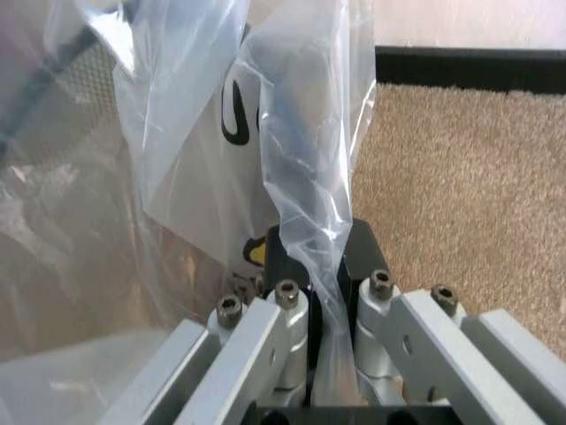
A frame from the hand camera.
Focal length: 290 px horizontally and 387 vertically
- Let me know the depth of the spot at pixel (477, 42). Report lengths in cm. Answer in JSON.
- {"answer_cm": 36.6}
- Quick one: depth of the spot at pixel (481, 141)? Report lengths in cm. Answer in JSON.
- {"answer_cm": 38.2}
- The spot at pixel (416, 212) is how far from the camera? Report lengths in cm. Answer in JSON.
- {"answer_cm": 38.0}
- Distance, the spot at pixel (477, 42) to the spot at pixel (416, 212)? Report lengths in cm. Answer in JSON.
- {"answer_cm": 17.9}
- camera to the spot at pixel (379, 138) distance pls
Report lengths in cm. Answer in JSON.
- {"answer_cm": 42.9}
- Please report the distance between the lens and the spot at pixel (472, 37). Report lengths in cm. Answer in JSON.
- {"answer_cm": 36.4}
- What depth would a depth sensor at the camera report for the spot at pixel (447, 56)? Report lengths in cm. Answer in JSON.
- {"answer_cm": 38.9}
